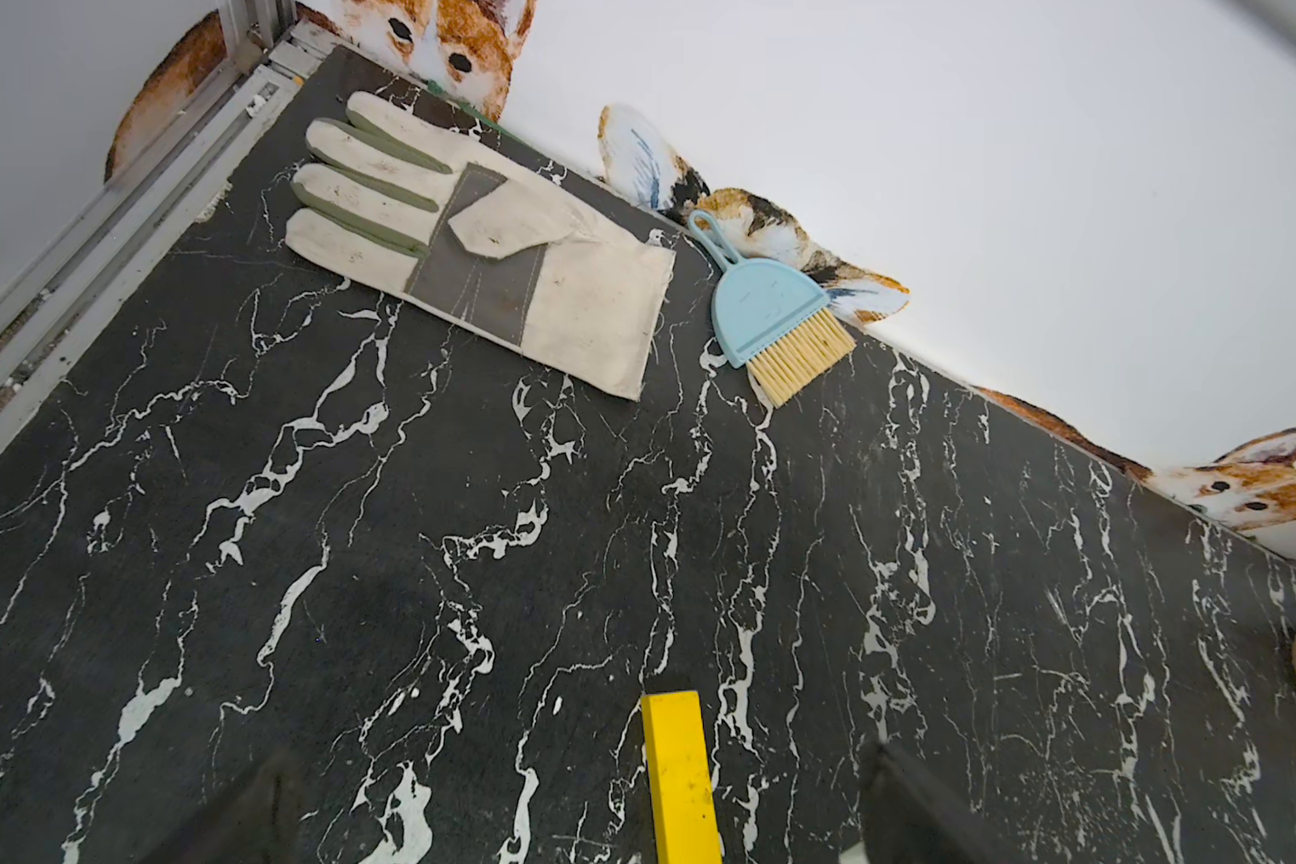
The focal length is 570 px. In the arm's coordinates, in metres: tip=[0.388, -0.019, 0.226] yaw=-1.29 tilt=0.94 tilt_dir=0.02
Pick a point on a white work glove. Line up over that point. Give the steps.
White work glove: pixel (492, 248)
Spot straight below the gripper: (438, 745)
Gap right in the picture ≈ 0.004 m
Gap up in the picture ≈ 0.282 m
Picture right, in the arm's axes = (cos(yaw), sin(yaw)) = (cos(-1.29), sin(-1.29)) = (0.277, -0.961)
Picture up, in the arm's axes = (-sin(yaw), cos(yaw)) = (0.961, 0.277)
Move = gap right × picture right + gap up × picture up = 0.004 × (0.277, -0.961) + 0.282 × (0.961, 0.277) = (0.272, 0.074) m
Target = tip + move = (0.388, -0.019) + (0.272, 0.074) = (0.660, 0.055) m
Length of the move = √(0.272² + 0.074²) = 0.282 m
Lined up already (within 0.02 m)? 0.282 ≥ 0.02, so no
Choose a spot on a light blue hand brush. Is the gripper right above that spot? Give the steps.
Light blue hand brush: pixel (770, 306)
Spot straight below the gripper: (438, 745)
Gap right in the picture ≈ 0.223 m
Gap up in the picture ≈ 0.289 m
Picture right, in the arm's axes = (cos(yaw), sin(yaw)) = (cos(-1.29), sin(-1.29)) = (0.277, -0.961)
Picture up, in the arm's axes = (-sin(yaw), cos(yaw)) = (0.961, 0.277)
Move = gap right × picture right + gap up × picture up = 0.223 × (0.277, -0.961) + 0.289 × (0.961, 0.277) = (0.339, -0.134) m
Target = tip + move = (0.388, -0.019) + (0.339, -0.134) = (0.727, -0.153) m
Length of the move = √(0.339² + (-0.134)²) = 0.365 m
Lined up (within 0.02 m)? 0.365 ≥ 0.02, so no
